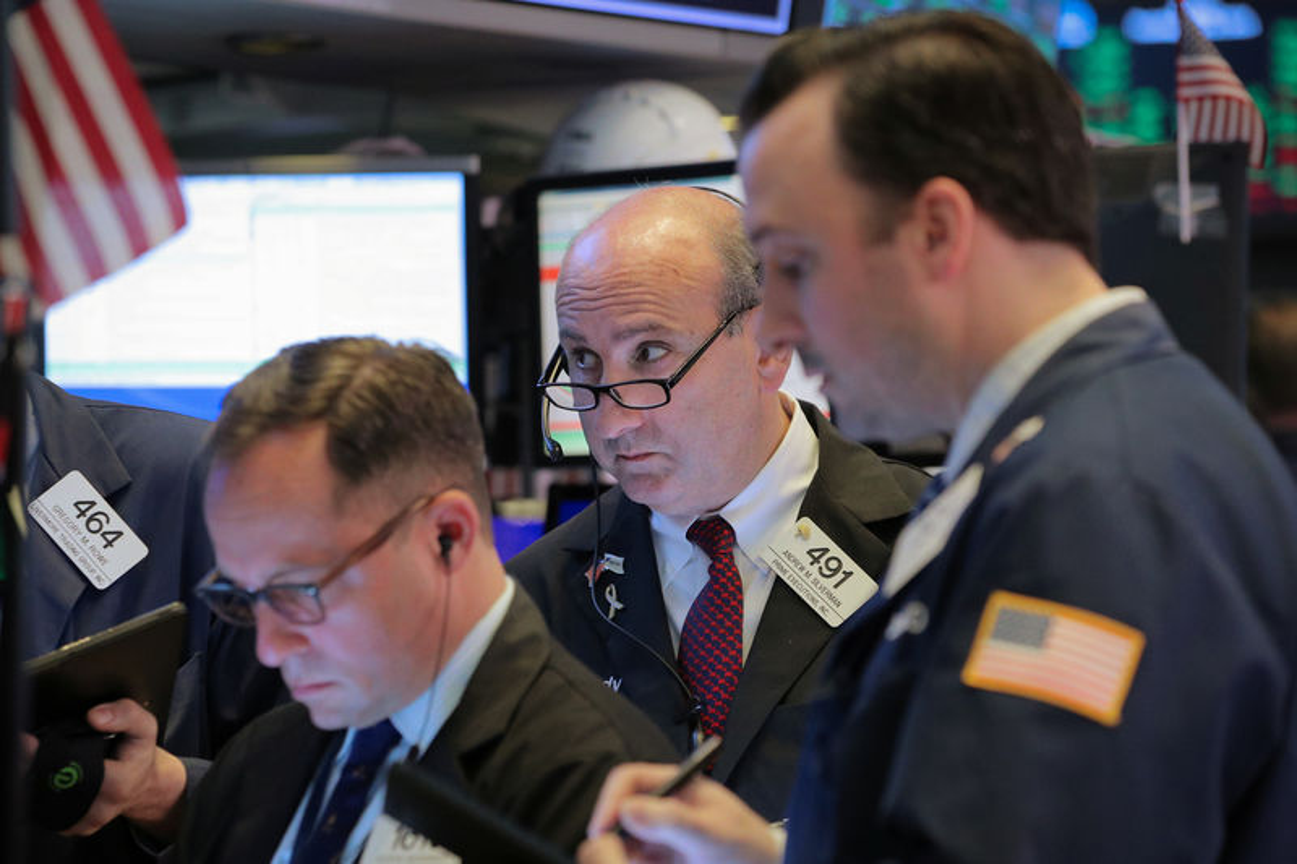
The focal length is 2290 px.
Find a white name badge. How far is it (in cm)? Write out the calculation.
Pixel: (929, 530)
Endpoints: (882, 592), (980, 464)
Span in the image = √((980 − 882)² + (592 − 464)²) = 161 px
True span ≈ 8.4 cm
Distance from the camera = focal length × true span / span in the image = 2290 × 8.4 / 161 = 119.5 cm
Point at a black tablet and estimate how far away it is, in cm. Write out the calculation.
Pixel: (111, 668)
Endpoints: (31, 701), (184, 639)
Span in the image = √((184 − 31)² + (701 − 639)²) = 165 px
True span ≈ 11.0 cm
Distance from the camera = focal length × true span / span in the image = 2290 × 11.0 / 165 = 152.7 cm
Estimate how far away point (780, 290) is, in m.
1.26
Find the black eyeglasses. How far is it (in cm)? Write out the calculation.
Pixel: (295, 594)
Endpoints: (218, 616), (451, 487)
Span in the image = √((451 − 218)² + (616 − 487)²) = 266 px
True span ≈ 16.2 cm
Distance from the camera = focal length × true span / span in the image = 2290 × 16.2 / 266 = 139.5 cm
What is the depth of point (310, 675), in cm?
139.6
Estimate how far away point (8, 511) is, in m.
1.14
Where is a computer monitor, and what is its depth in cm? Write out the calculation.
Pixel: (274, 276)
Endpoints: (44, 354), (475, 211)
Span in the image = √((475 − 44)² + (354 − 211)²) = 454 px
True span ≈ 46.7 cm
Distance from the camera = focal length × true span / span in the image = 2290 × 46.7 / 454 = 235.6 cm
